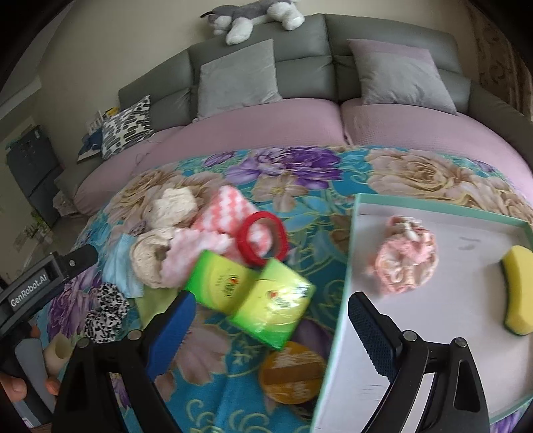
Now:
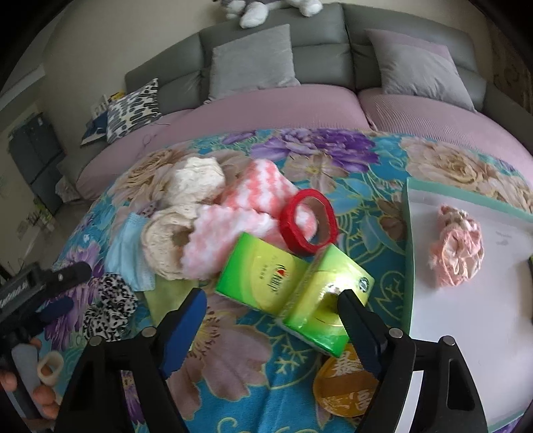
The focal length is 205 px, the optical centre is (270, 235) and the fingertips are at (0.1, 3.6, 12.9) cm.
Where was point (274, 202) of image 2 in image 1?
[233, 224]
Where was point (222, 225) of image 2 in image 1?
[189, 244]
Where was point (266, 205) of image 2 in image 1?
[227, 226]
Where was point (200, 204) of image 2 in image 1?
[174, 227]
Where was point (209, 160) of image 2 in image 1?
[182, 190]
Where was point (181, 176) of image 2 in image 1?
[160, 204]
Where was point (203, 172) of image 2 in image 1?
[176, 201]
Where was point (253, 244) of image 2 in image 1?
[212, 259]
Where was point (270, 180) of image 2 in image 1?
[231, 204]
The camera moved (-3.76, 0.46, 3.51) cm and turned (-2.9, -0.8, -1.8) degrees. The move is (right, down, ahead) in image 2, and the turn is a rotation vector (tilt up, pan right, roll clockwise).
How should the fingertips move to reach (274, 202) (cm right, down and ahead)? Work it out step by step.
Same point in image 1: (233, 224)
Lens distortion: small
Without the rotation = (233, 224) rotated by (2.9, 0.8, 1.8) degrees = (236, 212)
Disparity in x = 236 - 274 = -38 px
Pixels from centre = 236 - 270 = -34 px
Depth = (focal length * move right - pixels from centre * move ahead) / disparity = (205 * (-3.76) - (-34) * 3.51) / (-38) = (-770.8 - (-119.34)) / (-38) = -651.46 / (-38) = 17.1 cm
Right of the camera = (x - centre x) * depth / focal length = (274 - 270) * 17.1 / 205 = 0.3 cm
Down from the camera = (y - centre y) * depth / focal length = (202 - 235) * 17.1 / 205 = -2.8 cm
Offset = (right, down, depth) - fingertips = (0.3, -2.8, 17.1) - (0.1, 3.6, 12.9) = (0.2, -6.4, 4.2) cm
Between the fingers? no
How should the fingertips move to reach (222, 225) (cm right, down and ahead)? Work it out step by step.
Same point in image 1: (189, 244)
Lens distortion: too large to triangulate
Depth by eye ~ 15.2 cm
Right of the camera = (x - centre x) * depth / focal length = (222 - 270) * 15.2 / 205 = -3.6 cm
Down from the camera = (y - centre y) * depth / focal length = (225 - 235) * 15.2 / 205 = -0.7 cm
Offset = (right, down, depth) - fingertips = (-3.6, -0.7, 15.2) - (0.1, 3.6, 12.9) = (-3.7, -4.3, 2.3) cm
Between the fingers? no
